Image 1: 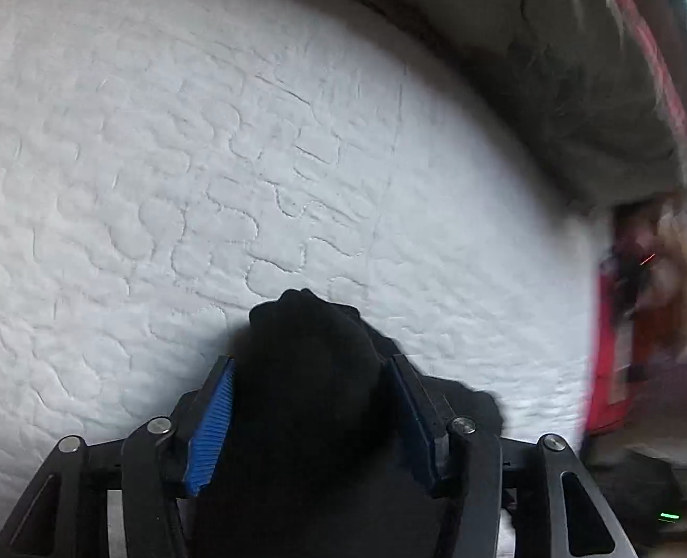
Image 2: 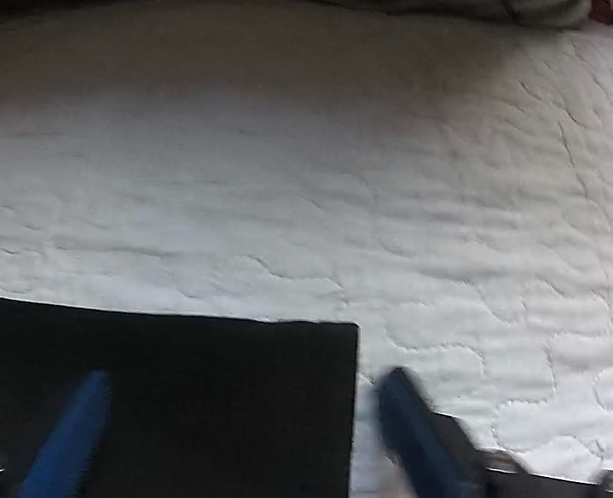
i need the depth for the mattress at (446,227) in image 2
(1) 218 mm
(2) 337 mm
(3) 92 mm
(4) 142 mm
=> 4
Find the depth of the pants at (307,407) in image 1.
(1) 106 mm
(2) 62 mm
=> 1
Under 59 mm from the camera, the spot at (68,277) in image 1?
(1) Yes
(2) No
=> 2
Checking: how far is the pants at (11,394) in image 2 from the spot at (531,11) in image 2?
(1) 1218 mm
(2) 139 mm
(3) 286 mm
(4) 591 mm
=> 3
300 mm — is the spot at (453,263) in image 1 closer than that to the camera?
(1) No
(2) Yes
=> 2
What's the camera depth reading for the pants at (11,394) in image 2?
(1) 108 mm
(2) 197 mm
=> 1
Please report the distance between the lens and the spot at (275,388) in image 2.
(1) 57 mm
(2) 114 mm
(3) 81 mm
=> 2
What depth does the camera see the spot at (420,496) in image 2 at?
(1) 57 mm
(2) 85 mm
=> 2
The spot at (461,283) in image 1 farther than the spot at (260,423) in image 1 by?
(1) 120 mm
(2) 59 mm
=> 1
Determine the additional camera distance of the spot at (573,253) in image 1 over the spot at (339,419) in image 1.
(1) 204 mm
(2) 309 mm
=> 2
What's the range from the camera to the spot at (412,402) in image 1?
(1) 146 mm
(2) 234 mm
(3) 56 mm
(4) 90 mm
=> 4
